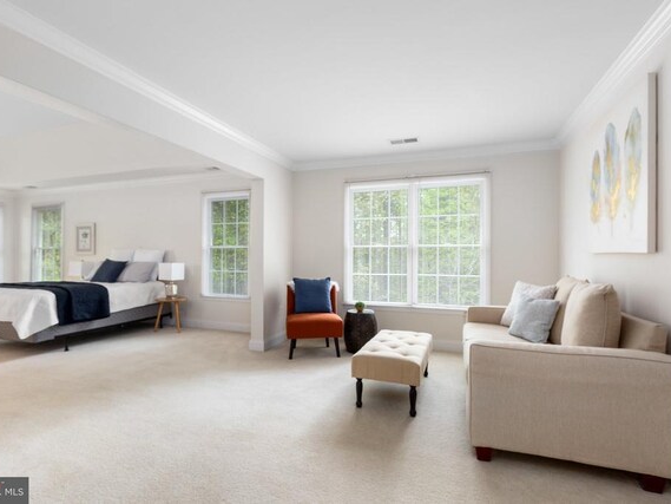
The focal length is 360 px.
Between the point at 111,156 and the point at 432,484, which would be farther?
the point at 111,156

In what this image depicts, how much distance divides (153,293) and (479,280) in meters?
4.84

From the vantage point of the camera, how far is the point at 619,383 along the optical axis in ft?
6.28

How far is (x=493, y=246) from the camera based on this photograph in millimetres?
4556

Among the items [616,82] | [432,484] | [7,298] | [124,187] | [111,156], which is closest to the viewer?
[432,484]

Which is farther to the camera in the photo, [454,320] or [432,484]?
[454,320]

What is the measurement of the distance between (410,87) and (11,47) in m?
2.62

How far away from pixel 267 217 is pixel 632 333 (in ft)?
12.2

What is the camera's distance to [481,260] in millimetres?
4627

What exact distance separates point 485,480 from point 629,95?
8.73 ft

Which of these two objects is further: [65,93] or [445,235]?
[445,235]

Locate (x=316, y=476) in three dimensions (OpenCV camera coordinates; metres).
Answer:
(-0.10, 1.22, 1.98)

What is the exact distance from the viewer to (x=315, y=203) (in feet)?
17.3

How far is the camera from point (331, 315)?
4.34 meters

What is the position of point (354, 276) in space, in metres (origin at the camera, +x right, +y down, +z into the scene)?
(0.26, 0.35, 5.19)

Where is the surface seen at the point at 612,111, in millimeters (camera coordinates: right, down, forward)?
(2110, -1072, 2842)

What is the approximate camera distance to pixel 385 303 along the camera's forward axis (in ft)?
16.4

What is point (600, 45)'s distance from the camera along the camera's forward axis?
2.42m

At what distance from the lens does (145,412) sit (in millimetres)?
2719

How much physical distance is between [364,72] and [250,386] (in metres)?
2.81

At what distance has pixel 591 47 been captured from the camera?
2.45 metres

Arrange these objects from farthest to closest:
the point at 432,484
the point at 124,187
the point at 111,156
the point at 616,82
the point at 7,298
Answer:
the point at 124,187 > the point at 111,156 > the point at 7,298 > the point at 616,82 > the point at 432,484

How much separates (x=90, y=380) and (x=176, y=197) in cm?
342
